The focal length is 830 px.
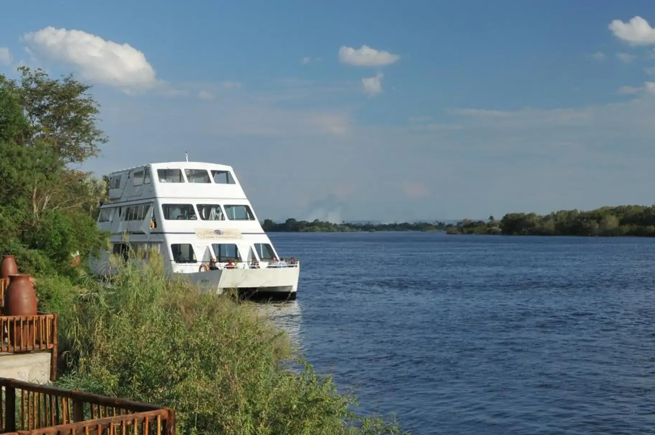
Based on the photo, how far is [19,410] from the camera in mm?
12201

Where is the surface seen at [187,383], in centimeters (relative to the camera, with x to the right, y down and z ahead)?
(-156, 185, 924)

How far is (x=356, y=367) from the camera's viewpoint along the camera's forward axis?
20.7m

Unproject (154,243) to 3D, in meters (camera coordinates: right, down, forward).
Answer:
(-7.22, 1.07, 34.66)

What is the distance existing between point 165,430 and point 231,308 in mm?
11803

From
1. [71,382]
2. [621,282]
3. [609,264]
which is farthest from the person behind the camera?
[609,264]

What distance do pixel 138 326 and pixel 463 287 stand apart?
3331 cm

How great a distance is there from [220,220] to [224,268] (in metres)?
3.31

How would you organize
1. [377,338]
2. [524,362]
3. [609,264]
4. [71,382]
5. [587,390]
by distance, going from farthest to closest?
[609,264] > [377,338] > [524,362] > [587,390] > [71,382]

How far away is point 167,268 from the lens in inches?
1293

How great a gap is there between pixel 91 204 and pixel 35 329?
4049cm

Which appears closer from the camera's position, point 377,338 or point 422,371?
point 422,371

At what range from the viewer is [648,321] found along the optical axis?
30.0 m

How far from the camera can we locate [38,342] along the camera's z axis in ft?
49.0

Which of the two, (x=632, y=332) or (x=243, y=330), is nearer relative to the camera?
(x=243, y=330)

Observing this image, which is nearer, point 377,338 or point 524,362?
point 524,362

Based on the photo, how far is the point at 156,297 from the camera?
17.8 metres

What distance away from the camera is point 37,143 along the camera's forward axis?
3834 centimetres

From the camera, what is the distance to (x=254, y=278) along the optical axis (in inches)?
1301

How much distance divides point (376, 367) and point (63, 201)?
28494 millimetres

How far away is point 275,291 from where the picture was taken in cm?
3447

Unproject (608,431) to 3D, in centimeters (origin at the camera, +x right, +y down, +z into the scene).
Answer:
(490, 373, 1426)

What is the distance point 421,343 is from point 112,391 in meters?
15.6
